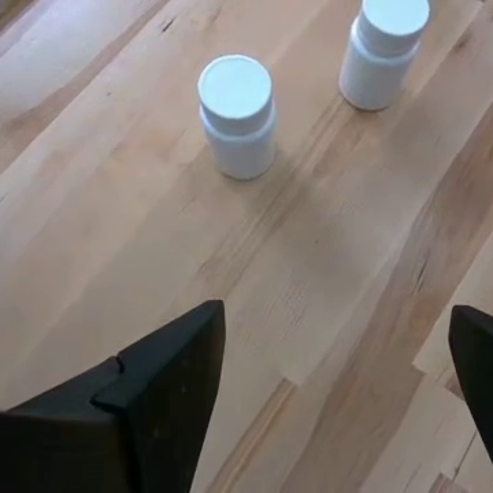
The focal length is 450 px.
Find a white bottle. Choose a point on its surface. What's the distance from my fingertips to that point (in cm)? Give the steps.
Where the fingertips would meet: at (345, 328), depth ≈ 11.0 cm
White bottle: at (388, 26), depth ≈ 22.6 cm
Ahead = object depth - fingertip depth = 22.6 - 11.0 = 11.6 cm
Right of the fingertips ≈ 3.3 cm
Down from the fingertips ≈ -13.4 cm
Straight-line distance = sqrt(ahead^2 + right^2 + down^2) = sqrt(11.6^2 + 3.3^2 + (-13.4)^2) = 18.0 cm
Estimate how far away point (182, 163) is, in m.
0.276
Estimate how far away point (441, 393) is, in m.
0.252
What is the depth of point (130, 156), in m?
0.275
